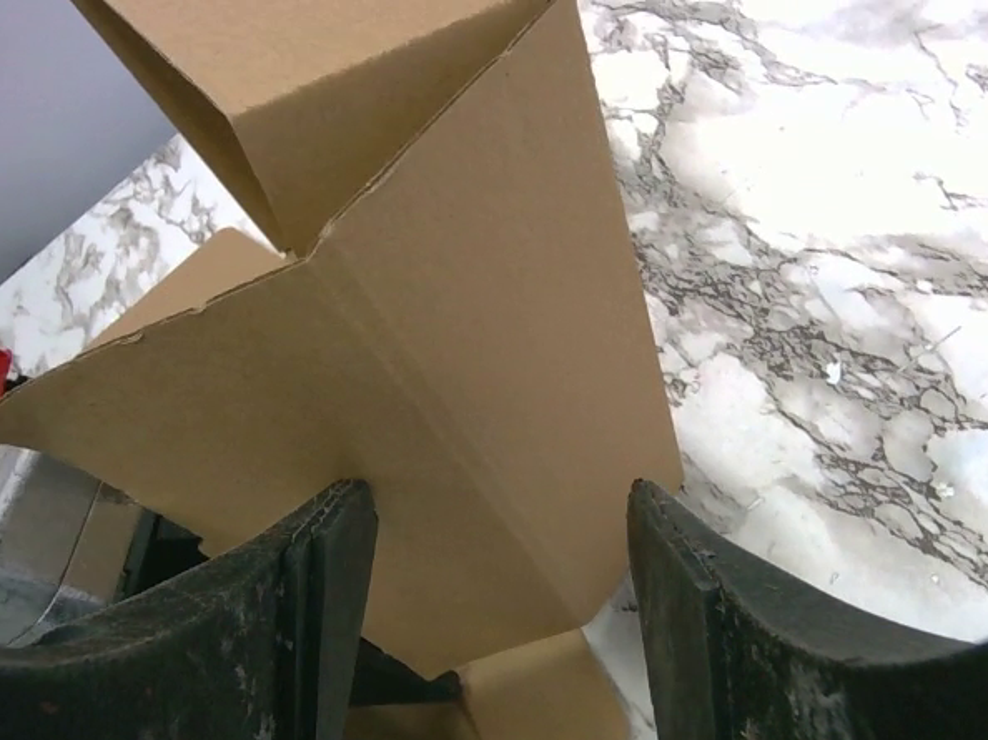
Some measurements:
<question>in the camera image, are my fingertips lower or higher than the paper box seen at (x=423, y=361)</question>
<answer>lower</answer>
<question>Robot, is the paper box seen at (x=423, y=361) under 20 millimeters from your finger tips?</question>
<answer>no</answer>
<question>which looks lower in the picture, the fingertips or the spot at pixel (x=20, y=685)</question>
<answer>the spot at pixel (x=20, y=685)</answer>
